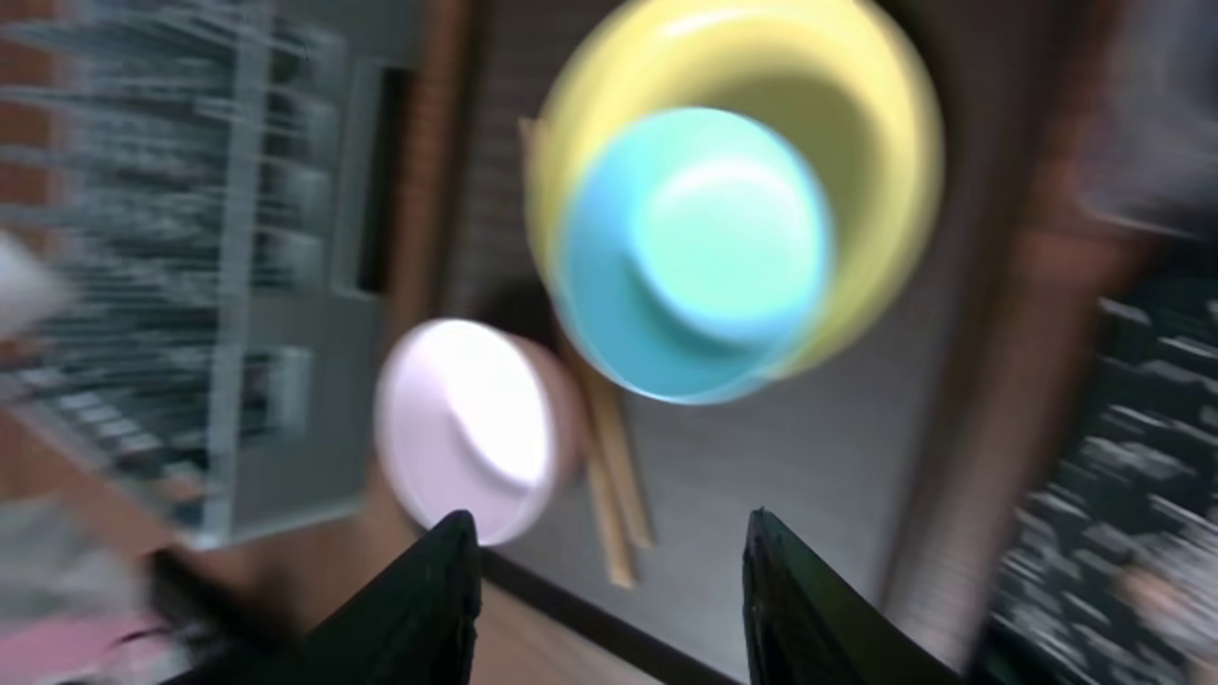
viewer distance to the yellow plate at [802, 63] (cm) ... 27.0
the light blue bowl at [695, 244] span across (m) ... 0.119
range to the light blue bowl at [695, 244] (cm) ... 29.5
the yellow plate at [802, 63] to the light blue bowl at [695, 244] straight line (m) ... 0.091
